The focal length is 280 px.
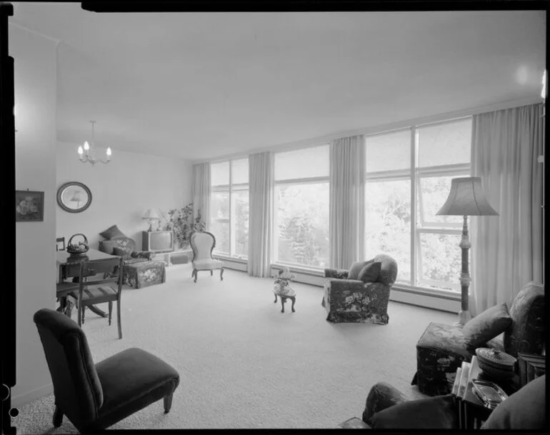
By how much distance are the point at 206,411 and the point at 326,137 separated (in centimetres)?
450

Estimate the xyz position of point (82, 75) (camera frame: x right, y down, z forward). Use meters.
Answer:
(-1.93, -1.42, 2.80)

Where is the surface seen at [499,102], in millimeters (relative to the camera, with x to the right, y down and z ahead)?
(2807, -1437, 3494)

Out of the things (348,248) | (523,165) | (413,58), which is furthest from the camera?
(348,248)

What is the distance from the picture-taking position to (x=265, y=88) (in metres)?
3.08

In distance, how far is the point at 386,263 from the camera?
357 centimetres

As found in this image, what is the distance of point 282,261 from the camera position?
19.9 feet

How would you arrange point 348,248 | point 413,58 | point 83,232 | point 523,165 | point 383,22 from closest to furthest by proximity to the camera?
point 383,22 → point 413,58 → point 523,165 → point 348,248 → point 83,232

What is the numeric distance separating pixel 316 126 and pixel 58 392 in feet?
14.1

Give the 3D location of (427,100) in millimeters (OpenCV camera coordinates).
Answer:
(1870, -1436, 3428)

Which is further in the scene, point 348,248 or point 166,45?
point 348,248

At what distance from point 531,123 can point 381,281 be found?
2.60 m

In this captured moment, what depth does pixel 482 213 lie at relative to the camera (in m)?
2.68

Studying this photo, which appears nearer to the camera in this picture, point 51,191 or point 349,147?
point 51,191

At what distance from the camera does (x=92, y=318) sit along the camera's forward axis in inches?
142

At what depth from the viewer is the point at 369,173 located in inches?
187

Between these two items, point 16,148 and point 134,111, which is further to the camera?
point 134,111

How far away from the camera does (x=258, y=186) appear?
244 inches

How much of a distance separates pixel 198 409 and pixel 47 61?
109 inches

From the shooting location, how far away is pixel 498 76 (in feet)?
9.21

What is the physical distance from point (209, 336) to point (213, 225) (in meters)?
4.67

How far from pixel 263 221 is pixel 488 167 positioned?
399 centimetres

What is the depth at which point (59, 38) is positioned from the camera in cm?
217
